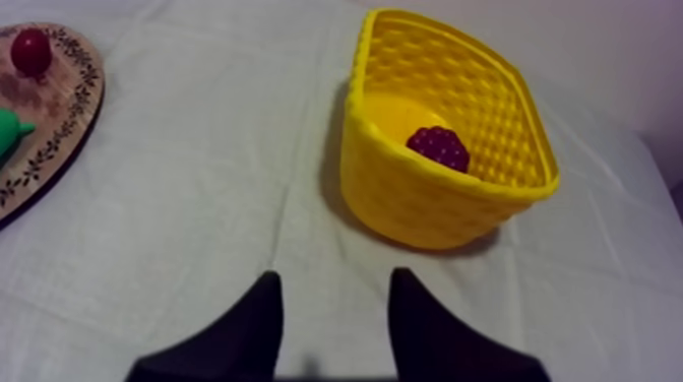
What's the camera's distance to the basket in centimetres?
Answer: Roughly 28.2 cm from the viewpoint.
From this vantage point, how far off is the grapes in centimetres?
Answer: Roughly 35.0 cm.
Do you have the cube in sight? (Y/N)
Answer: N
Of point (x=72, y=98) and point (x=102, y=291), which is a longer way from the camera?
Answer: It would be point (x=72, y=98).
How far into the scene is point (x=665, y=207), counting from the camera in centimetres?
Answer: 55.3 cm, roughly.
